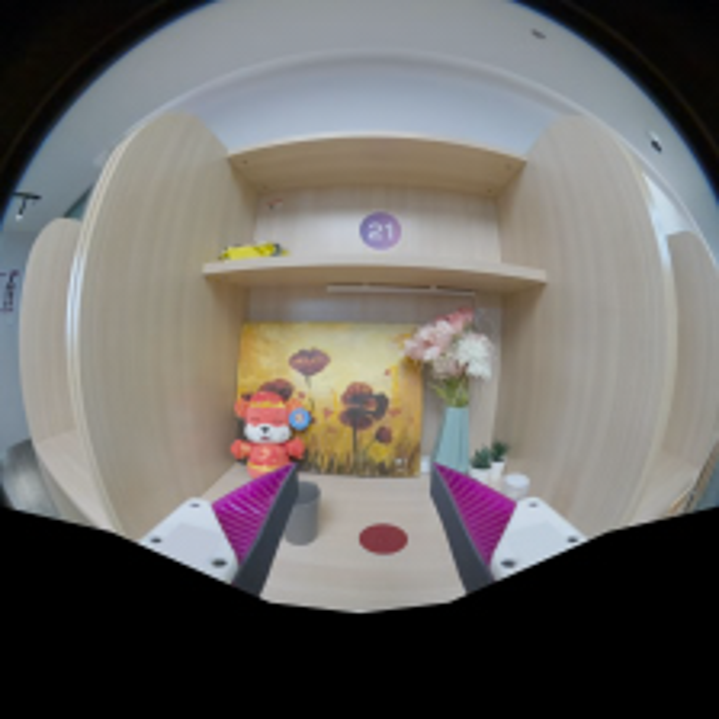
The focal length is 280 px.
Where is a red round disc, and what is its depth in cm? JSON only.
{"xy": [377, 537], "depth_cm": 44.2}
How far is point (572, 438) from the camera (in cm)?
37.7
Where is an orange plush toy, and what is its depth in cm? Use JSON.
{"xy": [271, 422], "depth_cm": 61.5}
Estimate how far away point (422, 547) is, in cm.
41.0
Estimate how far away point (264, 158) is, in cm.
54.2
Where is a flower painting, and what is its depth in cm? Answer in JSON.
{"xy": [364, 396], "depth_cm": 70.5}
